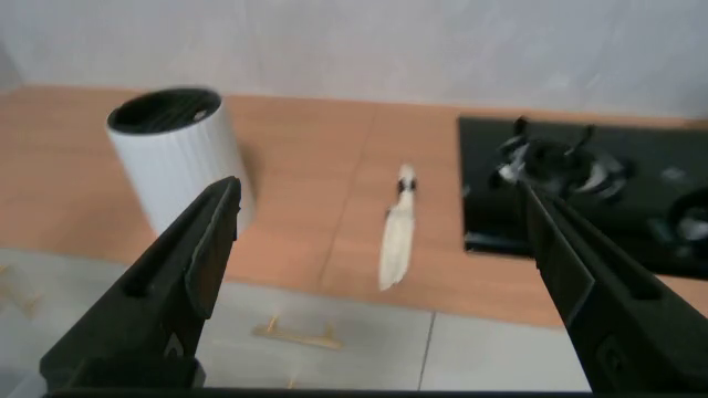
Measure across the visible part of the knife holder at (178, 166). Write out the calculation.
Physical size ~ 13.8 cm
Endpoints: (131, 183), (237, 147)
Apparent size = sqrt((237 - 131)**2 + (183 - 147)**2) = 112 px
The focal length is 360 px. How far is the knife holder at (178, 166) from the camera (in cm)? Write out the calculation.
Distance from the camera = focal length * physical size / apparent size = 360 * 13.8 / 112 = 44.4 cm
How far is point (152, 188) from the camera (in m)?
0.440
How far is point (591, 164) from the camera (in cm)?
65.5
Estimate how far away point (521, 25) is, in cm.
77.0
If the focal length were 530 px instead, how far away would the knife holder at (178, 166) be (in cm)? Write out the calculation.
Distance from the camera = focal length * physical size / apparent size = 530 * 13.8 / 112 = 65.3 cm
